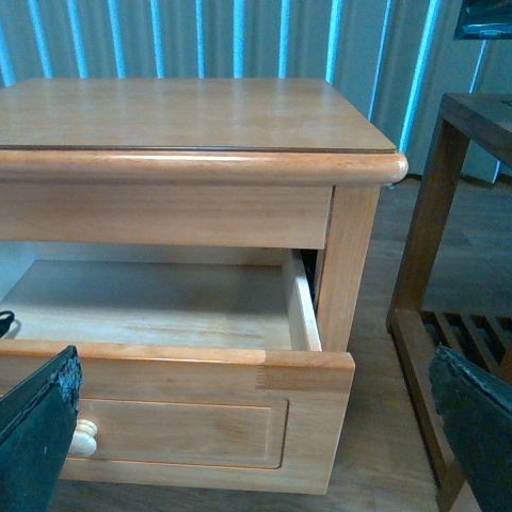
how far is the round pale knob at pixel (85, 435) in front of gripper along the direction its pointing -> 11.8 centimetres.
Is the round pale knob at pixel (85, 435) leftwards compared to the claw? -> Yes.
In the gripper's frame of reference, is the round pale knob at pixel (85, 435) up or down from the jaws' axis, and how much? -> Down 18.4 centimetres.
